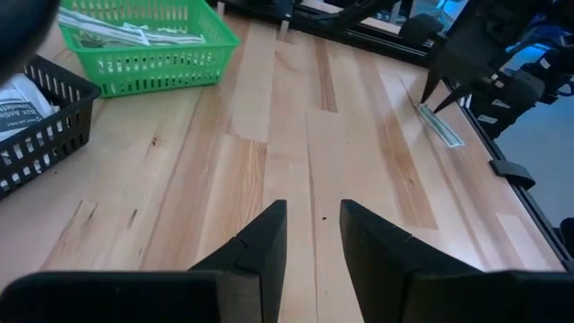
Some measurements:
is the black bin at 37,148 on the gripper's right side No.
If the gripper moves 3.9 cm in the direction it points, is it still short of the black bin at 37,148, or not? Yes.
